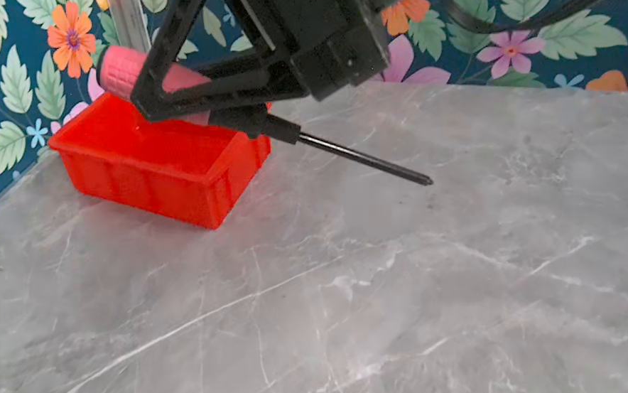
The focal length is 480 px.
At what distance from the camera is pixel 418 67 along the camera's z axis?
645 mm

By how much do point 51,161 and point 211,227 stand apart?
0.851ft

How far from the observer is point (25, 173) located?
1.793ft

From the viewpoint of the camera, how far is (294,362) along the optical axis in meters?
0.324

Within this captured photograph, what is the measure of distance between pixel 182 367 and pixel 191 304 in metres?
0.055

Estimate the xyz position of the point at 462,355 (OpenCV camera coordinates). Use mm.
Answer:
(92, 98, 327)

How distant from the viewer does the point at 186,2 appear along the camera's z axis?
0.592 ft

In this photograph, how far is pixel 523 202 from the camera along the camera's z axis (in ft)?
1.433

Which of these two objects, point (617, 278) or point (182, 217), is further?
point (182, 217)

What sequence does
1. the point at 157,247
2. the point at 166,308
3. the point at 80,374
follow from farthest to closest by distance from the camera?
the point at 157,247 → the point at 166,308 → the point at 80,374

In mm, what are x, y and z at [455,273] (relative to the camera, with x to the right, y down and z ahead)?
(100, 56, 381)

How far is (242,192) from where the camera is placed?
46.1 centimetres

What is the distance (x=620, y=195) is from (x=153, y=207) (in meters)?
0.388

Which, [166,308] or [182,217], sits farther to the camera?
[182,217]

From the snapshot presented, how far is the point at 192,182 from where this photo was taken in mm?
388

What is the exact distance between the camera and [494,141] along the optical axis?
0.503 metres

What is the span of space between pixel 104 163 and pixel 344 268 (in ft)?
0.772

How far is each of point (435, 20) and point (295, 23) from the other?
477mm

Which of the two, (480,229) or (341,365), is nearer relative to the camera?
(341,365)

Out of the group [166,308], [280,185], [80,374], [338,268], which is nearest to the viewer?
[80,374]

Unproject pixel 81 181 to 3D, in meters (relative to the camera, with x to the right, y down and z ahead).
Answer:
(-0.243, -0.015, 0.464)

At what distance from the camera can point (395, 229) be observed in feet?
1.375
